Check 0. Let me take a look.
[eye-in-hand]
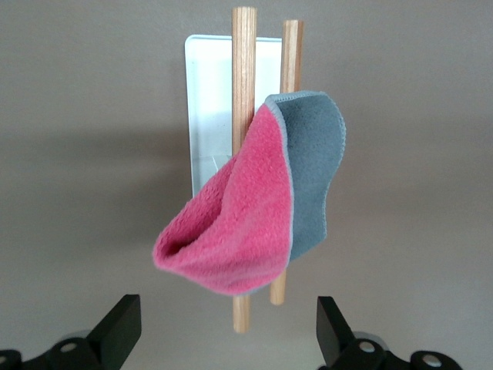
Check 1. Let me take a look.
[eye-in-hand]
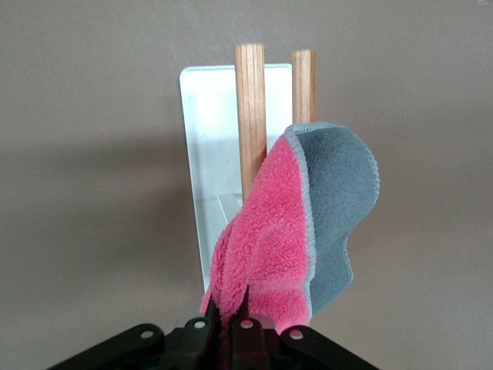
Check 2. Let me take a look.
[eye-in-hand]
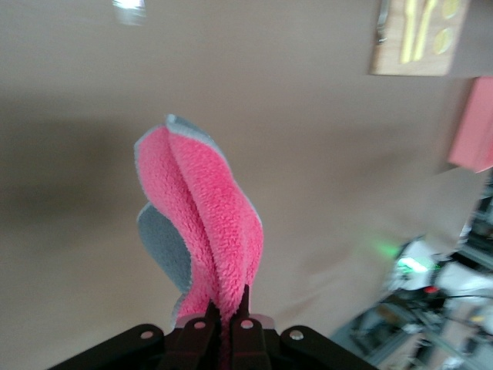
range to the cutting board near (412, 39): 676 mm
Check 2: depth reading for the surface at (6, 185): 343 mm
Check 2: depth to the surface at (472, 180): 1362 mm
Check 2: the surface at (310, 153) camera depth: 633 mm
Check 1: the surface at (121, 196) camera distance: 271 mm
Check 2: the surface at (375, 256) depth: 1035 mm
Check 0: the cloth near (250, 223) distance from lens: 181 mm
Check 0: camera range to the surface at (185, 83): 293 mm
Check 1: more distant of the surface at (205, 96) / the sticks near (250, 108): the surface at (205, 96)
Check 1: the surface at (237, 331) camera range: 113 mm
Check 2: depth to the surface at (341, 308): 1033 mm
